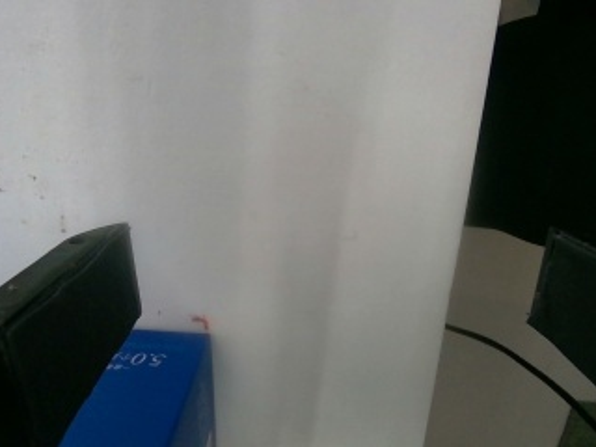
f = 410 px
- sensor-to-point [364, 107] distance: 203 mm.
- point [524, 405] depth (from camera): 1084 mm.
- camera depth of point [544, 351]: 1032 mm.
